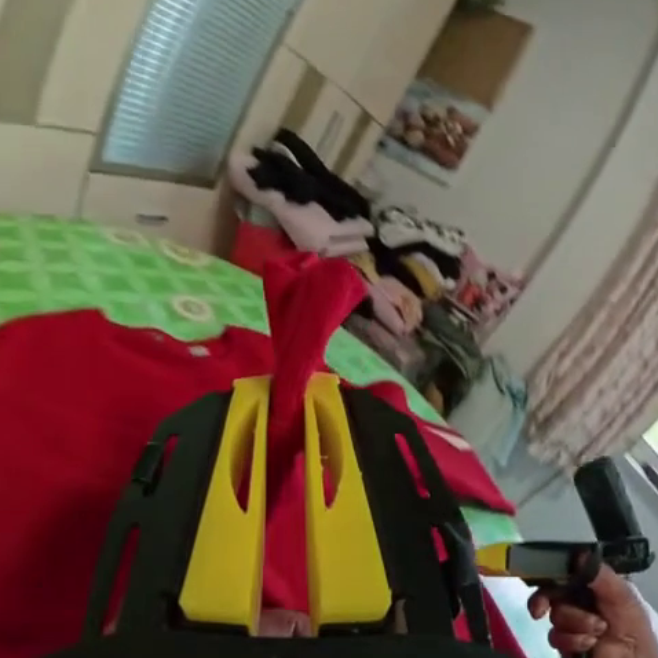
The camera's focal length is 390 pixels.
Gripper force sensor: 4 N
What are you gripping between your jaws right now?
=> I'm gripping a piece of red fabric between my yellow jaws.
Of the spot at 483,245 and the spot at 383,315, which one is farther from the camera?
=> spot at 483,245
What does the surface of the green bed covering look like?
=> It has a lighter green grid-like pattern with some round, pale yellowish designs.
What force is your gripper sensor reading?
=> My gripper force sensor is reading 4 N.
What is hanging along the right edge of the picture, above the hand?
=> A patterned curtain
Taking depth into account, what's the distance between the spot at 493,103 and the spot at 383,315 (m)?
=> 1.45
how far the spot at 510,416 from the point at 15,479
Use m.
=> 1.94
